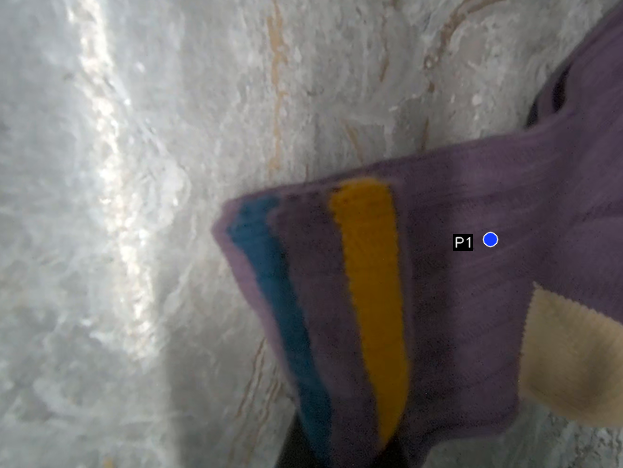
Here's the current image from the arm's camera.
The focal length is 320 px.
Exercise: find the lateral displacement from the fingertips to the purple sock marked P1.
Right 5.0 cm.
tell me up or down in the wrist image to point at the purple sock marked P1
Up.
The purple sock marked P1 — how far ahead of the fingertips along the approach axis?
2.5 cm.
